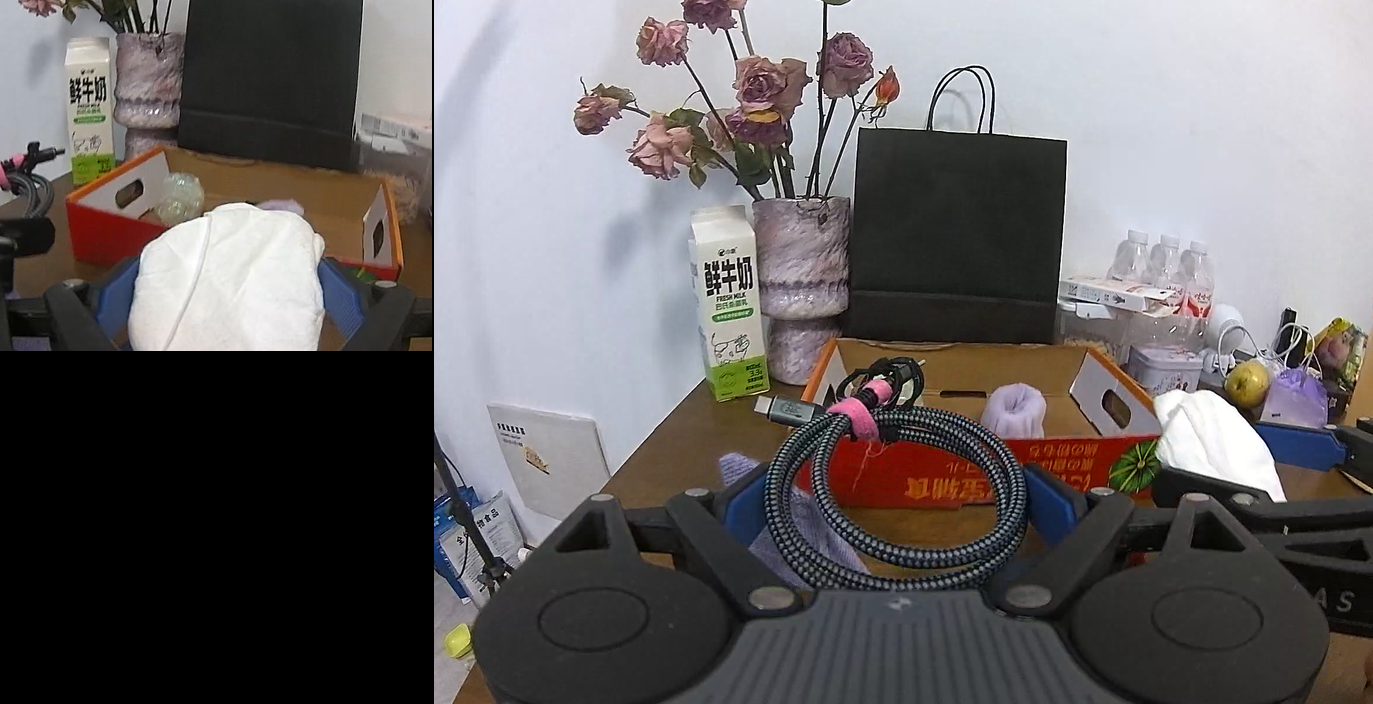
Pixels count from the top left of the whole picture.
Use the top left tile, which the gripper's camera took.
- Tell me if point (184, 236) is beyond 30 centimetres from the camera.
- no
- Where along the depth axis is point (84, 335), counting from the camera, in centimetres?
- 6.9 centimetres
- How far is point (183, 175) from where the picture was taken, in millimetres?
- 492 millimetres
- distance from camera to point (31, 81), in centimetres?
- 81.3 centimetres
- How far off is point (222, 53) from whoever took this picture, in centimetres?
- 53.0 centimetres
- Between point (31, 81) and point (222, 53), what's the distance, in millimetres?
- 525 millimetres
